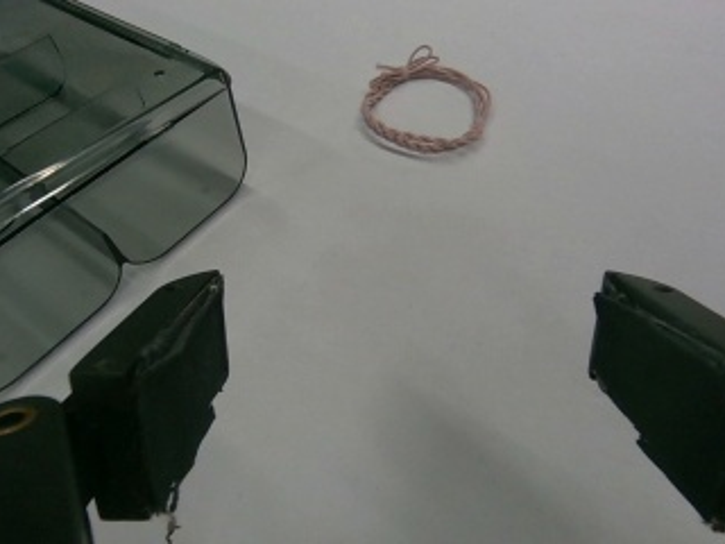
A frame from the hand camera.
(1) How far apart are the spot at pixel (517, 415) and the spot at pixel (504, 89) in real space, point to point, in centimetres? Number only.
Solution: 15.9
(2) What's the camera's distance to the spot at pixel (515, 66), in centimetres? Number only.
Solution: 24.6
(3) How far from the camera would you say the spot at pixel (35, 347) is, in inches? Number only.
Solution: 6.0
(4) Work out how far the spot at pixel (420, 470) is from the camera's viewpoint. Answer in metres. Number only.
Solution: 0.135
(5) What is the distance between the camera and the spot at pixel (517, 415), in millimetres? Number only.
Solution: 143
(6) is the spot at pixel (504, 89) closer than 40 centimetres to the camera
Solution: yes
